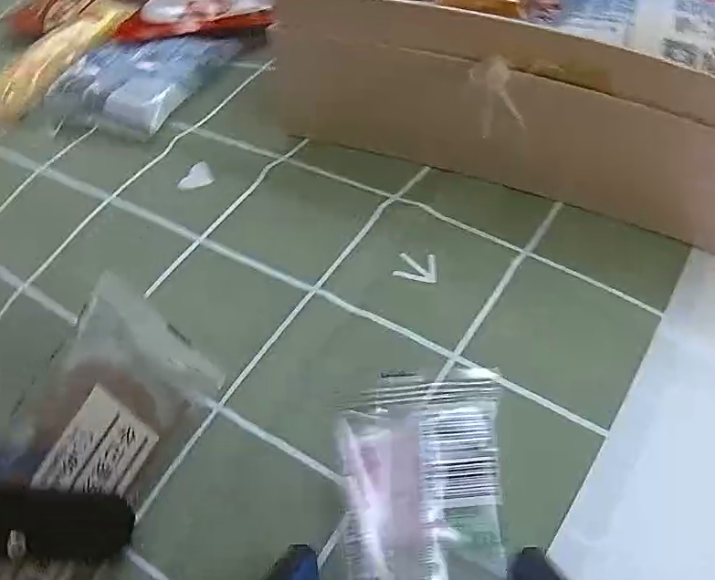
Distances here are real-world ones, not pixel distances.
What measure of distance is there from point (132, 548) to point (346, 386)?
0.075 metres

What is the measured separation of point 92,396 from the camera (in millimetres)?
162

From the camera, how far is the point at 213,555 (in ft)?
0.536

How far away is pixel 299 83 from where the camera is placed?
0.243 metres

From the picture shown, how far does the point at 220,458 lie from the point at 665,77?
16.6 centimetres

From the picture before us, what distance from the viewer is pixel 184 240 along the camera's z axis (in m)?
0.234

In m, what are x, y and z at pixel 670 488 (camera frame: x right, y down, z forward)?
(0.083, 0.051, 0.162)

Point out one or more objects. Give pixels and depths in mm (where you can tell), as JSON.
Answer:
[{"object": "clear-wrapped snack bar", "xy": [424, 515]}, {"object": "box", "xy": [570, 132], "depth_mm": 206}]

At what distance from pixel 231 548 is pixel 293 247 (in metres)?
0.102

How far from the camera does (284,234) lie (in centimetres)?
22.9

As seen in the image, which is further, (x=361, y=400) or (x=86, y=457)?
(x=361, y=400)

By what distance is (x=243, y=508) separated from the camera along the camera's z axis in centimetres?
17.1

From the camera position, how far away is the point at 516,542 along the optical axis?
6.22 inches

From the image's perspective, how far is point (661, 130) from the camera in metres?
0.189

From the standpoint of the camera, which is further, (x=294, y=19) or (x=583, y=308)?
(x=294, y=19)

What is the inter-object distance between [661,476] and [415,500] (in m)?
0.076

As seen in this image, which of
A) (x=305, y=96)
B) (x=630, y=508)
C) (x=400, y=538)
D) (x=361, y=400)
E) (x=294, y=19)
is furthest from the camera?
(x=305, y=96)

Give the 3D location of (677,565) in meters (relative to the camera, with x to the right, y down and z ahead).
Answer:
(0.081, 0.068, 0.149)
